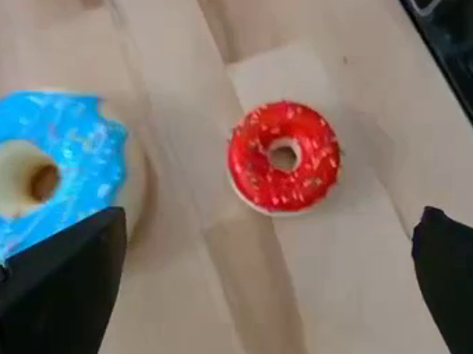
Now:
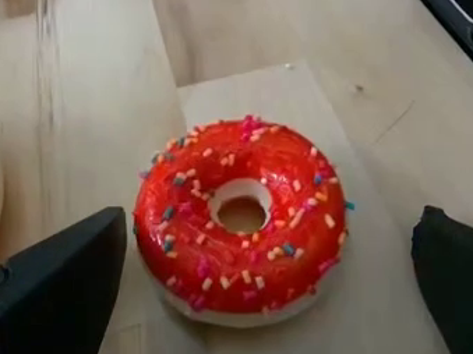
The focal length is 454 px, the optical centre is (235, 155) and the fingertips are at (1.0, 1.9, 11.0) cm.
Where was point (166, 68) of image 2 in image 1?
[216, 52]
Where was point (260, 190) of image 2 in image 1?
[293, 144]
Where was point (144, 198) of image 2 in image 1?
[232, 156]
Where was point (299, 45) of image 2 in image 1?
[306, 26]
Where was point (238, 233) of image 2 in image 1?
[286, 172]
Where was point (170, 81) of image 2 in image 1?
[220, 61]
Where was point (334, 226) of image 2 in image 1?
[335, 166]
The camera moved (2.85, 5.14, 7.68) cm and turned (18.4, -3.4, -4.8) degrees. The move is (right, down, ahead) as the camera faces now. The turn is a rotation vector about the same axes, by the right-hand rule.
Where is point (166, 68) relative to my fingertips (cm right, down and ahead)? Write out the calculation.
In image 1: (216, 52)
Lens distortion: small
Without the rotation = (216, 52) rotated by (-18.4, 3.4, 4.8) degrees = (246, 199)
Disparity in y = 199 - 68 = 131 px
Pixels from centre = 199 - 155 = 44 px
Depth = (focal length * move down - pixels from centre * move ahead) / disparity = (454 * 5.14 - 44 * 7.68) / 131 = (2333.56 - 337.92) / 131 = 1995.64 / 131 = 15.2 cm
Right of the camera = (x - centre x) * depth / focal length = (166 - 235) * 15.2 / 454 = -2.3 cm
Down from the camera = (y - centre y) * depth / focal length = (68 - 155) * 15.2 / 454 = -2.9 cm
From the fingertips = (right, down, depth) - fingertips = (-2.3, -2.9, 15.2) - (1.0, 1.9, 11.0) = (-3.3, -4.8, 4.2) cm
Between the fingers? no
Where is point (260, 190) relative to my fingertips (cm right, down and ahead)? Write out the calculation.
In image 1: (293, 144)
Lens distortion: small
Without the rotation = (293, 144) rotated by (-18.4, 3.4, 4.8) degrees = (319, 301)
Disparity in y = 301 - 190 = 111 px
Pixels from centre = 301 - 155 = 146 px
Depth = (focal length * move down - pixels from centre * move ahead) / disparity = (454 * 5.14 - 146 * 7.68) / 111 = (2333.56 - 1121.28) / 111 = 1212.28 / 111 = 10.9 cm
Right of the camera = (x - centre x) * depth / focal length = (260 - 235) * 10.9 / 454 = 0.6 cm
Down from the camera = (y - centre y) * depth / focal length = (190 - 155) * 10.9 / 454 = 0.8 cm
From the fingertips = (right, down, depth) - fingertips = (0.6, 0.8, 10.9) - (1.0, 1.9, 11.0) = (-0.4, -1.1, -0.1) cm
Between the fingers? maybe
